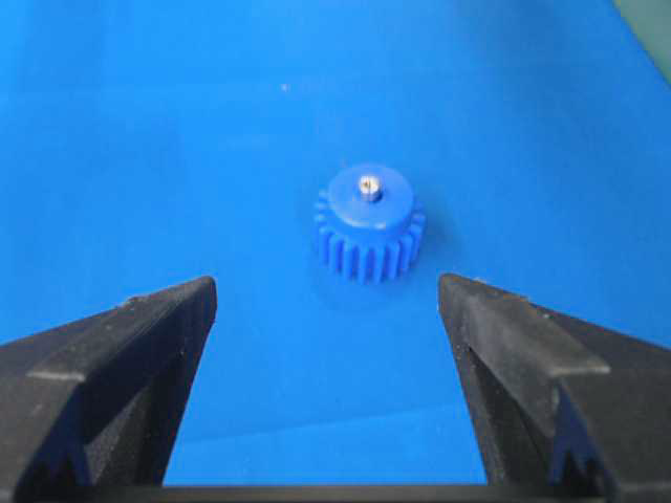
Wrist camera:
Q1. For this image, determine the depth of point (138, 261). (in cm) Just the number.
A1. 40.3

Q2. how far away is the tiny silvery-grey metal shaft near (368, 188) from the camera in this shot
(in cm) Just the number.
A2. 38.0

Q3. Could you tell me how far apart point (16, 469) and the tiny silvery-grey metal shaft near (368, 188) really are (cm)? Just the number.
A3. 31.4

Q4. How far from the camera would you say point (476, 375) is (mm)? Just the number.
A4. 137

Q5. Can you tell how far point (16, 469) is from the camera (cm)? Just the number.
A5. 7.7

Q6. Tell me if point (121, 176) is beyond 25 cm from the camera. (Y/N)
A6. Y.

